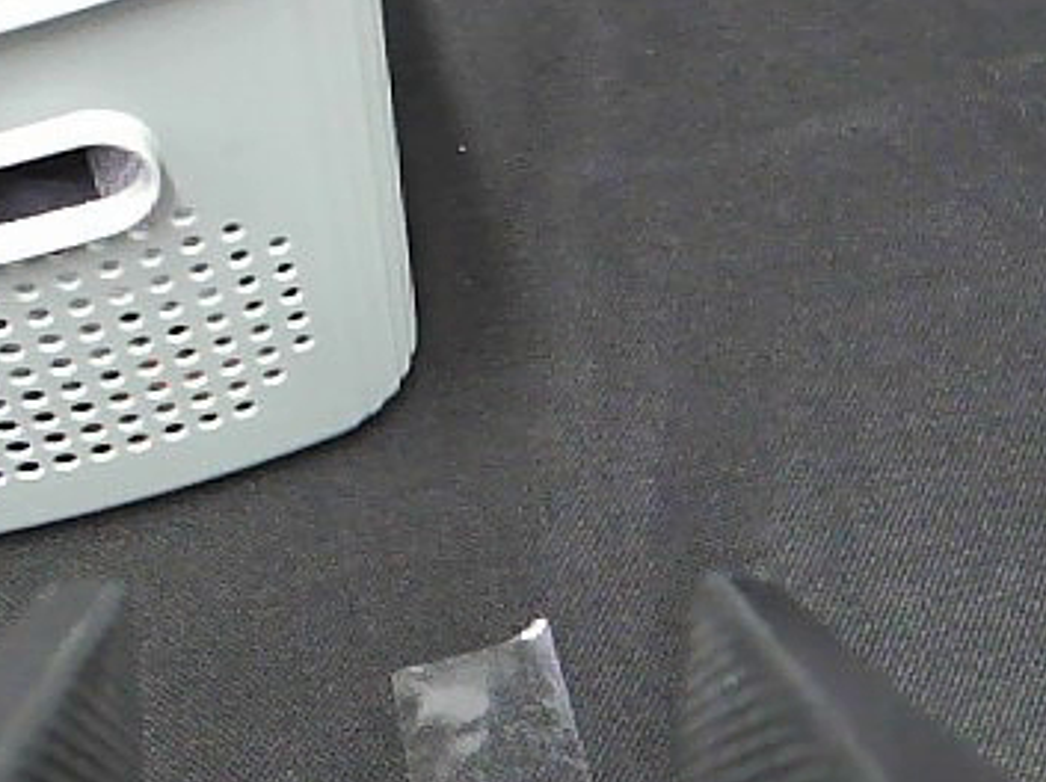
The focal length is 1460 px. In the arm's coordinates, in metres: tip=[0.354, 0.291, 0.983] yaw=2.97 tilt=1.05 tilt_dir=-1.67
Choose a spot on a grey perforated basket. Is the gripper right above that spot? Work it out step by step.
Grey perforated basket: pixel (57, 368)
Going straight down, the gripper lands: below the image
Gap right in the image ≈ -0.106 m
Gap up in the image ≈ 0.172 m
Image right, in the arm's axes = (cos(yaw), sin(yaw)) = (cos(2.97), sin(2.97)) = (-0.985, 0.171)
Image up, in the arm's axes = (-sin(yaw), cos(yaw)) = (-0.171, -0.985)
Move = gap right * image right + gap up * image up = -0.106 * (-0.985, 0.171) + 0.172 * (-0.171, -0.985) = (0.075, -0.188) m
Target = tip + move = (0.354, 0.291) + (0.075, -0.188) = (0.429, 0.103) m
Distance to move = sqrt(0.075^2 + (-0.188)^2) = 0.202 m
Lined up (within 0.02 m)? 0.202 >= 0.02, so no
